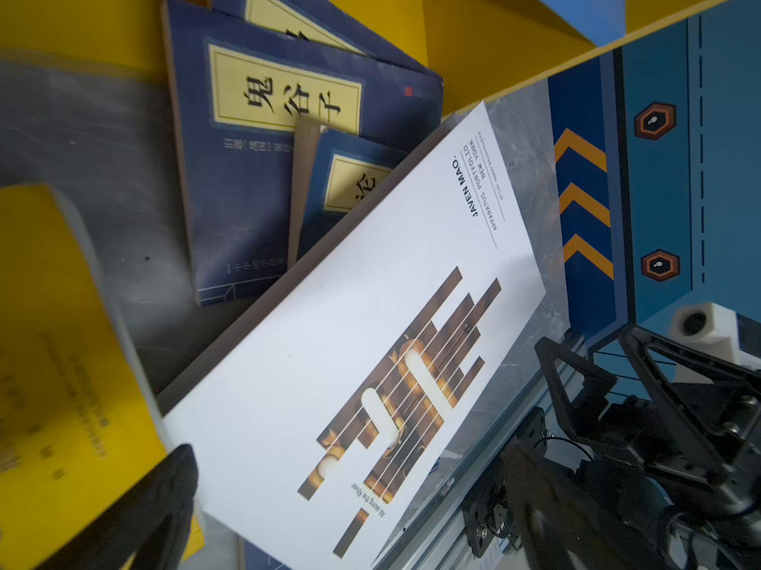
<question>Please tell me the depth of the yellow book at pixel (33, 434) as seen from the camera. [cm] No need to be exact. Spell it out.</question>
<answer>eleven centimetres</answer>
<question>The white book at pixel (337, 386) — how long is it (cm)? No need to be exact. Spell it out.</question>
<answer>twenty-seven centimetres</answer>
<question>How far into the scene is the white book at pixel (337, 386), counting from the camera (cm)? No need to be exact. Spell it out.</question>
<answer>eighteen centimetres</answer>
